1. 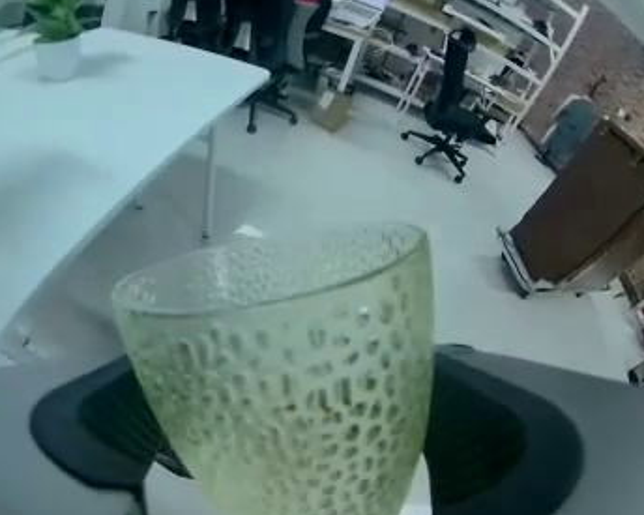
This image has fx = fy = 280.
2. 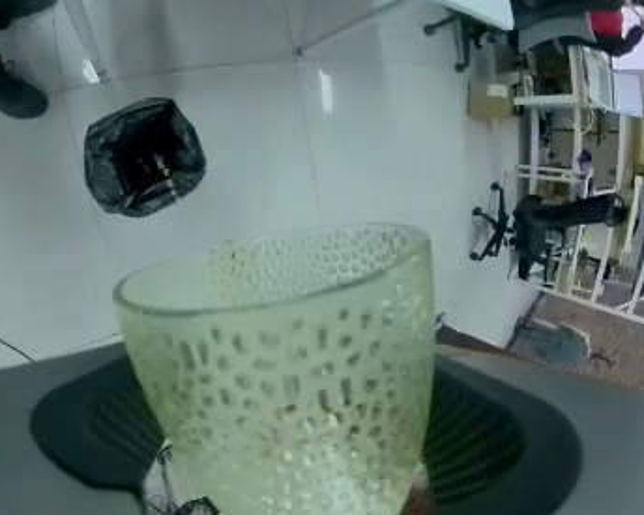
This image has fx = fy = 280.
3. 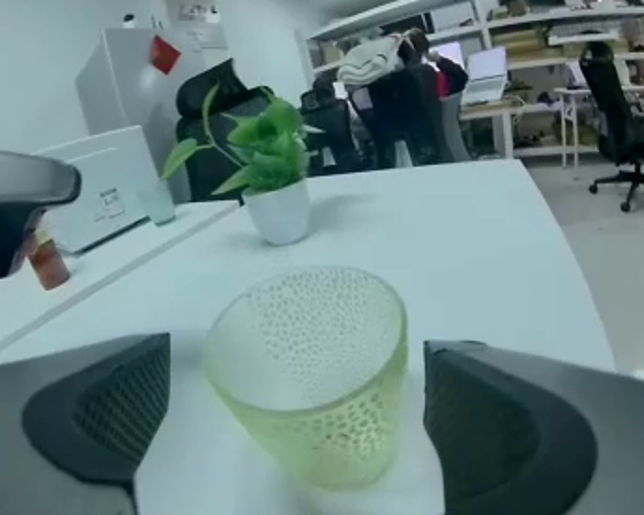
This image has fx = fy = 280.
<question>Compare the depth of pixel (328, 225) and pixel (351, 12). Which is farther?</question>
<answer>pixel (351, 12)</answer>
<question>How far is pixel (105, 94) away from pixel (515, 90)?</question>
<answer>~3.27 meters</answer>
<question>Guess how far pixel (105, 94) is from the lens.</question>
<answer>~0.89 meters</answer>
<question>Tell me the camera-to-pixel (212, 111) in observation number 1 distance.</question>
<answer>~0.43 meters</answer>
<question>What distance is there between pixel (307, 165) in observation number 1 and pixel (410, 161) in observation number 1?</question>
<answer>~0.96 meters</answer>
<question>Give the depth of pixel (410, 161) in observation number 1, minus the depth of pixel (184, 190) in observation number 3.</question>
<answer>0.99 meters</answer>
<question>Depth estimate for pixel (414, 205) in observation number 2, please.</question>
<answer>~1.63 meters</answer>
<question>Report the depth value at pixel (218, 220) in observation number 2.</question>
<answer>~0.99 meters</answer>
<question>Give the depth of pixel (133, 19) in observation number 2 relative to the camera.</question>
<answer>~0.59 meters</answer>
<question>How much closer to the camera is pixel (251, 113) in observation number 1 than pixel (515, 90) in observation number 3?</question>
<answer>0.42 meters</answer>
